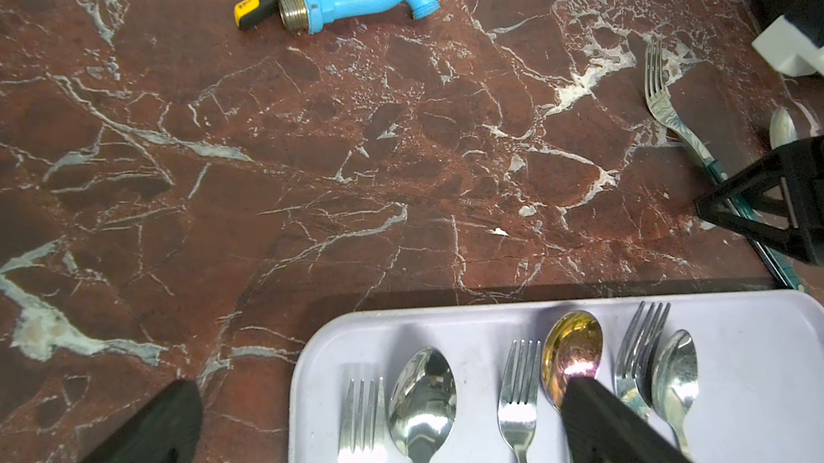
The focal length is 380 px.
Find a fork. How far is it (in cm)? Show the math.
Pixel: (361, 454)
Edge pixels: (339, 447), (385, 448)
Apparent span = sqrt((385 - 339)^2 + (448 - 447)^2) = 46 px
Physical span ≈ 2.4 cm
Depth = focal length * physical span / apparent span = 380 * 2.4 / 46 = 19.8 cm
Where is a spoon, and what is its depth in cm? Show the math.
Pixel: (425, 397)
Edge pixels: (389, 424), (445, 439)
Apparent span = sqrt((445 - 389)^2 + (439 - 424)^2) = 58 px
Physical span ≈ 3.1 cm
Depth = focal length * physical span / apparent span = 380 * 3.1 / 58 = 20.3 cm
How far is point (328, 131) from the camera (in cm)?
24.3
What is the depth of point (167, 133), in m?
0.22
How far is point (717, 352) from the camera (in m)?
0.26
